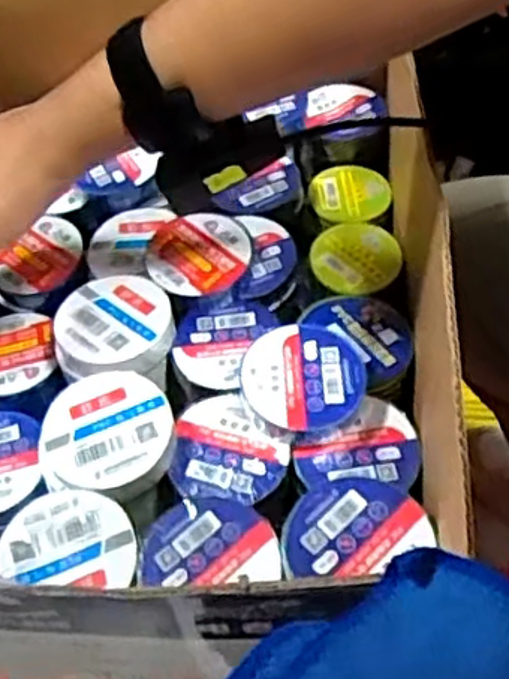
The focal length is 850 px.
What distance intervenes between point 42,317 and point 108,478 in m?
0.155

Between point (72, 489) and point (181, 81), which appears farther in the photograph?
point (72, 489)

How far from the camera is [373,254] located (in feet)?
1.786

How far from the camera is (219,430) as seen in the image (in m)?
0.469

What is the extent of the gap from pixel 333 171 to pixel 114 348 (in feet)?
0.727

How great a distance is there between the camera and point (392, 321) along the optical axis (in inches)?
20.18

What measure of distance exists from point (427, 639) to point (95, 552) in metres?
0.211

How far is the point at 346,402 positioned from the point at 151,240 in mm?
174

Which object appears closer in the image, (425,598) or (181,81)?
(425,598)

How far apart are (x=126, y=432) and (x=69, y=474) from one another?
36 mm

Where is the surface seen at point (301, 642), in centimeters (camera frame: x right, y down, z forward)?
(1.3, 8.6, 25.6)

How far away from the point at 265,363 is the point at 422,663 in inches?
9.53

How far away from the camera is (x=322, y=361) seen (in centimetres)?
47.2

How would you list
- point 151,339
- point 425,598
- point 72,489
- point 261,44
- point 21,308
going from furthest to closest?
point 21,308 > point 151,339 > point 72,489 > point 261,44 > point 425,598

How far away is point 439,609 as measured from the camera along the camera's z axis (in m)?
0.254

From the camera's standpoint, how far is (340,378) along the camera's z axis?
467mm

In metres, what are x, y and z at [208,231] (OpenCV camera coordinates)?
(-0.029, -0.069, 0.531)

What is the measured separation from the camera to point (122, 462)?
1.450 feet

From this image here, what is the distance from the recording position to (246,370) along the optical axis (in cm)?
46.7

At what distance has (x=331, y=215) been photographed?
587 mm

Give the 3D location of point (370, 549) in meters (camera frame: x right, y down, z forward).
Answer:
(0.051, 0.092, 0.395)

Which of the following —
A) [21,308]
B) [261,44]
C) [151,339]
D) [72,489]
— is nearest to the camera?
[261,44]

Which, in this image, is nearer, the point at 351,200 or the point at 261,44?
the point at 261,44
